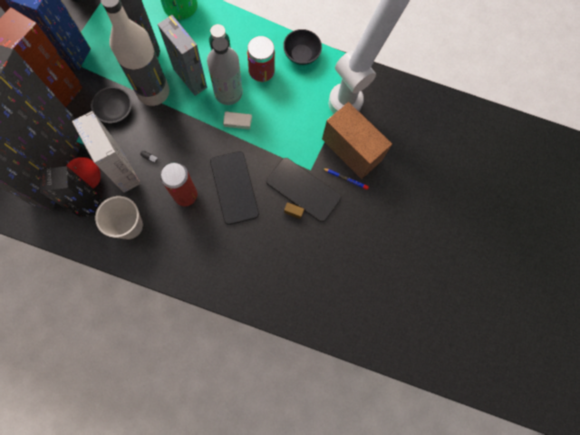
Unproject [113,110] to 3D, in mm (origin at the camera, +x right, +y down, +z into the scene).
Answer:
(-400, -244, 1063)

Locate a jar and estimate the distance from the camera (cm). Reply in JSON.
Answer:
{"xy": [261, 59], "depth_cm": 101.1}

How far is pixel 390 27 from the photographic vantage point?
82.3 cm

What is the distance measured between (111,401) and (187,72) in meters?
1.125

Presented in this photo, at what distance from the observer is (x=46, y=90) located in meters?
0.863

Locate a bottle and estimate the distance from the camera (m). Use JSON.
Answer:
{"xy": [136, 55], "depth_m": 0.893}

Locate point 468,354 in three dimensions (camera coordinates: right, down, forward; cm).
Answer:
(36.8, 28.3, 96.4)

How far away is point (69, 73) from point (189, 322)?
910 mm

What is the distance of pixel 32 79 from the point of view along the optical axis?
0.814 m

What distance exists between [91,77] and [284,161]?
49.1 centimetres

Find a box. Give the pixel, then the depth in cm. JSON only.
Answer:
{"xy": [106, 151], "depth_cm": 85.3}

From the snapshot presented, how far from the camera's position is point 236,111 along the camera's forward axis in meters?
1.079

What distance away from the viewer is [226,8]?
1147 millimetres

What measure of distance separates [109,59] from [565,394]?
123.6cm

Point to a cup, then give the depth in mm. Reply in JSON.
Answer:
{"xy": [119, 217], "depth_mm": 1001}

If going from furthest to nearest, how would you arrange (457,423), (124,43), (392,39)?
1. (392,39)
2. (457,423)
3. (124,43)

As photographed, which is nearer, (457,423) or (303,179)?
(303,179)

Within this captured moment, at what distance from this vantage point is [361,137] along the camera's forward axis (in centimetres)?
97.3

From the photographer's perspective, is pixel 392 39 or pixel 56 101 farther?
pixel 392 39

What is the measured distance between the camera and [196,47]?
93.7 centimetres

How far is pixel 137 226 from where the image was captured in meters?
0.940
